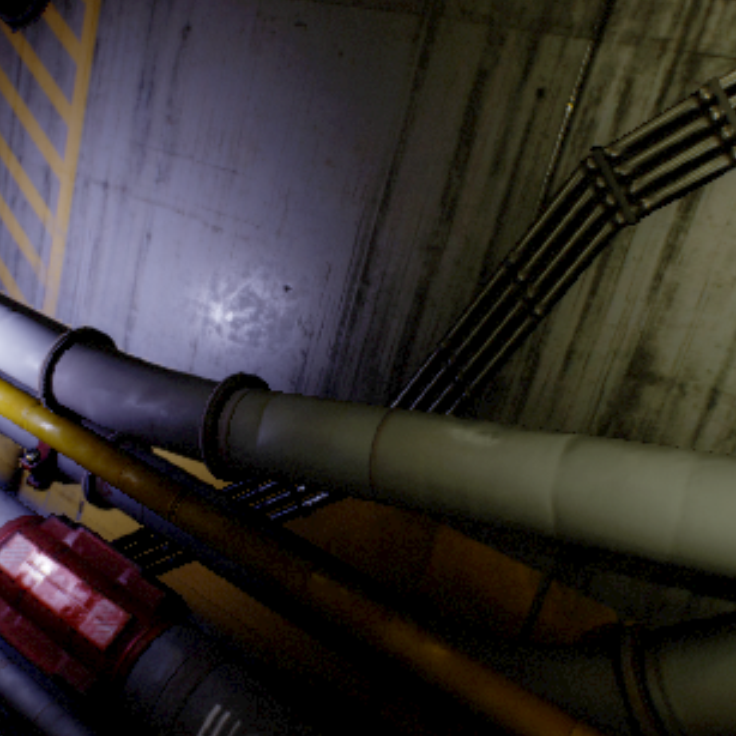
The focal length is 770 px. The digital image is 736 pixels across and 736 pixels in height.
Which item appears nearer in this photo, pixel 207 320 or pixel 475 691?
pixel 475 691

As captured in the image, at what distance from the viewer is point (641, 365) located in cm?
431

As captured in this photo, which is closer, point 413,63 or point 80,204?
point 413,63

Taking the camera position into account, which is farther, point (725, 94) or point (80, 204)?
point (80, 204)

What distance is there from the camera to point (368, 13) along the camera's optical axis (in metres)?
4.86

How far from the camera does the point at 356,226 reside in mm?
5063

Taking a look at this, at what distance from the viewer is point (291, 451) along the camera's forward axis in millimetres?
3998

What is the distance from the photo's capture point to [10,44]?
6526 millimetres

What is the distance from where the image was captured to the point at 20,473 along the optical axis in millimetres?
7114

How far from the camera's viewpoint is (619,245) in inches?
169

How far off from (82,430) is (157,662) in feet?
5.34

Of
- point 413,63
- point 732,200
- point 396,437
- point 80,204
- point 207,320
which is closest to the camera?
point 396,437

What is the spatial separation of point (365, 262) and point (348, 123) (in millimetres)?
903

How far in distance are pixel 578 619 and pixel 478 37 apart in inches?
136

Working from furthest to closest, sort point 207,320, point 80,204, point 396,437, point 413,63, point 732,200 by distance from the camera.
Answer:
point 80,204, point 207,320, point 413,63, point 732,200, point 396,437

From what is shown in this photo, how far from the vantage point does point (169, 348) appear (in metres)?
6.00

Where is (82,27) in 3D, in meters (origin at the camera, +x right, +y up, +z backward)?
(-2.34, 2.77, -6.08)

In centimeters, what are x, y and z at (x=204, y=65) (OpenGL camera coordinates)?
(-120, 220, -551)

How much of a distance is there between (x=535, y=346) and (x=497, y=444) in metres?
1.20

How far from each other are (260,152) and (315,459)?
2500 mm

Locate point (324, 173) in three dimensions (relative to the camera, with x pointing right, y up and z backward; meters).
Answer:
(-0.31, 1.30, -5.13)

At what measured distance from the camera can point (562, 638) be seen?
15.4 feet

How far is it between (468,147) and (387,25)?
0.96 meters
